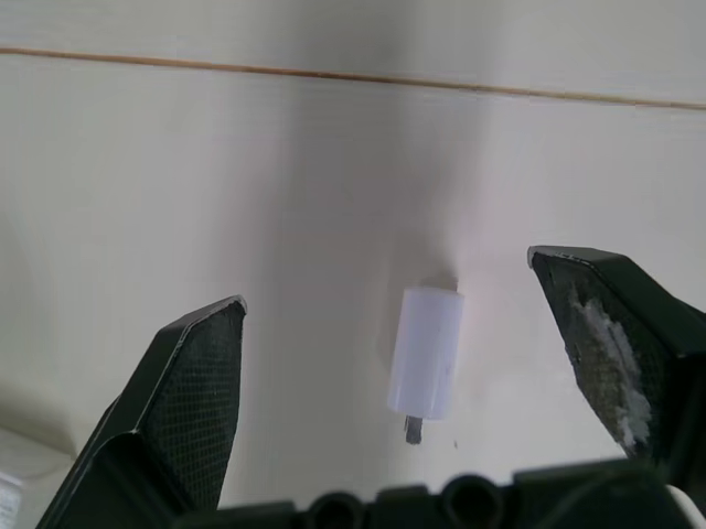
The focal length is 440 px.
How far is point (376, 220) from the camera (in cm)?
19.6
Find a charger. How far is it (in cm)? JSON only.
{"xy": [429, 354], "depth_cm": 18.5}
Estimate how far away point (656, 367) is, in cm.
6.1
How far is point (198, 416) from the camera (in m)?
0.074
